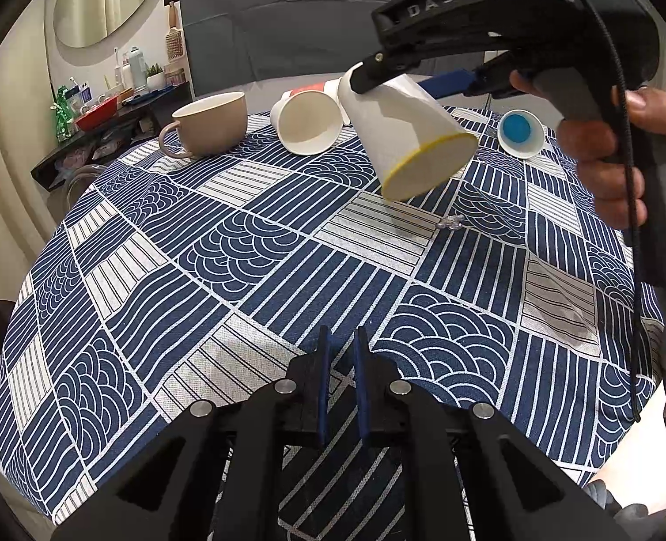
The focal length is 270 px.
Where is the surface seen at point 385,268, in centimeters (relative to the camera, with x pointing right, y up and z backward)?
(3.3, 0.1, -16.9)

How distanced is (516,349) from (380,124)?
0.152 meters

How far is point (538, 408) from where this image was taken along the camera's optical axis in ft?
0.322

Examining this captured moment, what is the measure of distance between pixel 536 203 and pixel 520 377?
0.677 ft

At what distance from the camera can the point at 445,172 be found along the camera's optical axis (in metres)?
0.157

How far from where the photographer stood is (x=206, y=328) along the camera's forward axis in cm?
14.1

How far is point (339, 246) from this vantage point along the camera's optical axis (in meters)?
0.183

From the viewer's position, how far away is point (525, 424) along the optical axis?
94mm

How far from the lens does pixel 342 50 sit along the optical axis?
72.3 centimetres

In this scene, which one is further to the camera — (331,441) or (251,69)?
(251,69)

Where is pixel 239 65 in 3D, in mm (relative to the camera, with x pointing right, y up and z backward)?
(-334, 717, -711)

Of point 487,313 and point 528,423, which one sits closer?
point 528,423

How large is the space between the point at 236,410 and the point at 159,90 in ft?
3.336

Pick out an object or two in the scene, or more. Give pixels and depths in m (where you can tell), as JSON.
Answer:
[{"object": "orange-banded cup", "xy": [312, 88]}, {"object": "patterned tablecloth", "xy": [262, 262], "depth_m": 0.175}, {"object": "blue-bottomed cup", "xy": [520, 132], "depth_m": 0.326}, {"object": "white paper cup", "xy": [308, 123], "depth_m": 0.274}, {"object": "beige mug", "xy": [211, 123], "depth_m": 0.259}, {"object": "yellow-rimmed paper cup", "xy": [407, 130], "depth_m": 0.130}]

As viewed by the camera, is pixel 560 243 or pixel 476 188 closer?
pixel 560 243

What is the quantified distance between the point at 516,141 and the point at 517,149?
0.039m

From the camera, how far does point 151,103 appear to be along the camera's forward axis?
517mm

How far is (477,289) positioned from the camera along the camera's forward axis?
154 millimetres
